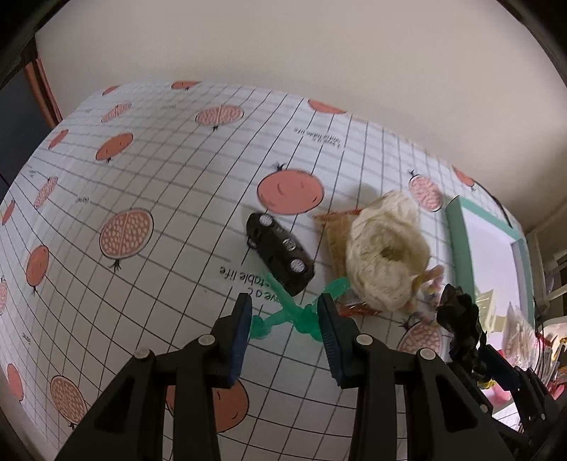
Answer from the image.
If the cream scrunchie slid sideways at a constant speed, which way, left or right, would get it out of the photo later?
left
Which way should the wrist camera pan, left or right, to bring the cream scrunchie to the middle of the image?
right
